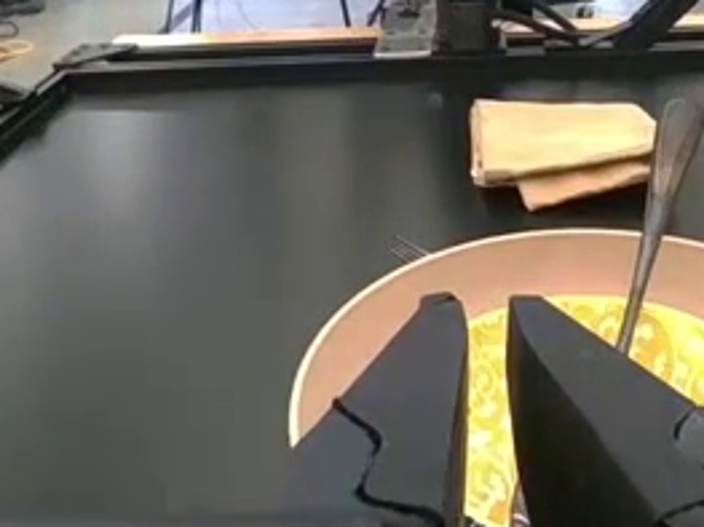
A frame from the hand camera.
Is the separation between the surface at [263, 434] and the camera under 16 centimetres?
No.
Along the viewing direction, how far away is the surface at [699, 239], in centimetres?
46.6 centimetres.
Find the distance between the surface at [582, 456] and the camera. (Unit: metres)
0.075 metres.
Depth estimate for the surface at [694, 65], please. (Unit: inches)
27.5 inches.
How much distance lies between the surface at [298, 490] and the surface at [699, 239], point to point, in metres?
0.449 metres.
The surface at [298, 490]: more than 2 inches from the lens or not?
Yes.
